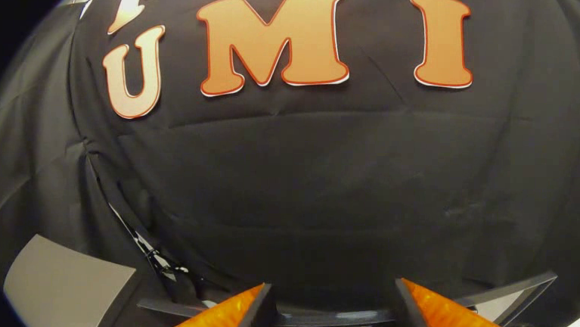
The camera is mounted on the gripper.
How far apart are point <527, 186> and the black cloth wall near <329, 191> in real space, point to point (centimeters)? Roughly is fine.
66 centimeters
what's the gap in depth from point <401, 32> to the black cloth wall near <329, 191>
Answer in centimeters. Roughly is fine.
18 centimeters
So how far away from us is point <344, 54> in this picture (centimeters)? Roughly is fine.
55 centimeters
